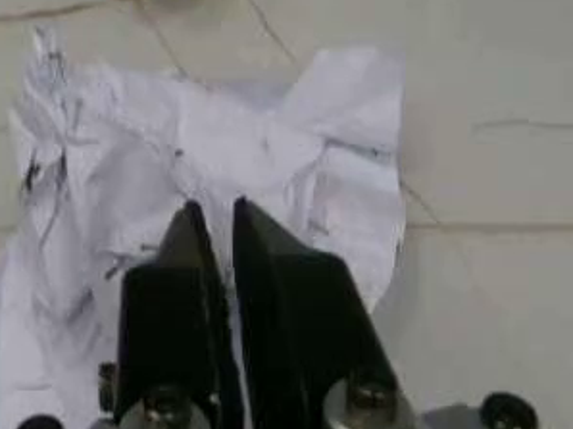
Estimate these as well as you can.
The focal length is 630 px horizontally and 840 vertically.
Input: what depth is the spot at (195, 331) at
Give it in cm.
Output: About 9.9cm
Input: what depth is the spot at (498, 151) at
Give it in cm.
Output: About 22.6cm
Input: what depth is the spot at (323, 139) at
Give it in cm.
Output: About 18.3cm
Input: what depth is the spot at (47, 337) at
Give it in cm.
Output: About 15.8cm
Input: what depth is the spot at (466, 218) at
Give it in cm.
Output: About 21.0cm
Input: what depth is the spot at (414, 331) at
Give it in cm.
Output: About 18.7cm
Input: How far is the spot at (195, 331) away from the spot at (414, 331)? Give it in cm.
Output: About 10.2cm
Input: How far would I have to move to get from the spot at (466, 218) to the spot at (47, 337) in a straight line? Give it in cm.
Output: About 13.1cm
